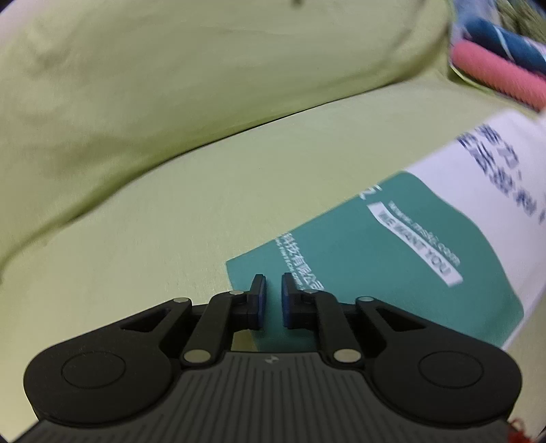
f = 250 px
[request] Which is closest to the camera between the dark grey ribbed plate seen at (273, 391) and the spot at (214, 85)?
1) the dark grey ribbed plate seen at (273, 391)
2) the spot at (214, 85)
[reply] 1
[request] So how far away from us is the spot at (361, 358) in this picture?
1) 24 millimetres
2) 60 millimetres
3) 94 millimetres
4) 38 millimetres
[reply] 2
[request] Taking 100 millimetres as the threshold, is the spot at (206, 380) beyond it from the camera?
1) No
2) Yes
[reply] 1
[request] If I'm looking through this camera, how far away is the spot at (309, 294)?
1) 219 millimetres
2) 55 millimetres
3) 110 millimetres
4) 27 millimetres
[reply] 3
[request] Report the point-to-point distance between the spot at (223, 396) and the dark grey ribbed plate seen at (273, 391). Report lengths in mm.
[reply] 11 millimetres
